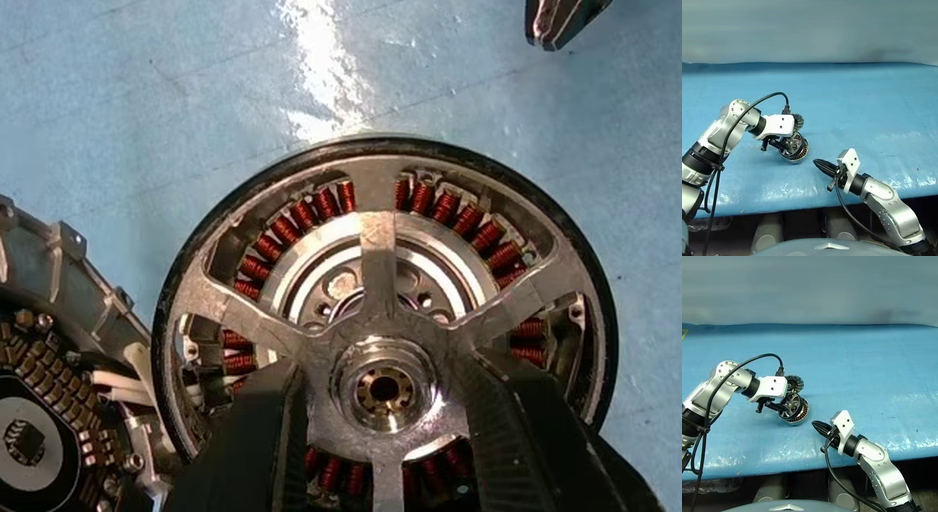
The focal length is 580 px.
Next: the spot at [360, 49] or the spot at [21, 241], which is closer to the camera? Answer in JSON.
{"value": "spot at [21, 241]"}
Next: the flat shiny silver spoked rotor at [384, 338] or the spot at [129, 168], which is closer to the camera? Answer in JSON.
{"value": "flat shiny silver spoked rotor at [384, 338]"}
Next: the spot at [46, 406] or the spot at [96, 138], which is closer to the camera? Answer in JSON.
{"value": "spot at [46, 406]"}
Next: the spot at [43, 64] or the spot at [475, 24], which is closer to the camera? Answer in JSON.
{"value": "spot at [475, 24]"}
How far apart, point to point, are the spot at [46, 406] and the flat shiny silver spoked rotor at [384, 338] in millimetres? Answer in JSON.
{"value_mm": 63}
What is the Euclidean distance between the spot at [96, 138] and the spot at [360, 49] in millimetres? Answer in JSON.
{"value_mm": 97}
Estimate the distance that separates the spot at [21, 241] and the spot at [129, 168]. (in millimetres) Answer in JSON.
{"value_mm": 96}
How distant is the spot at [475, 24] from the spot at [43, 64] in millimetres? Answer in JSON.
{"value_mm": 155}
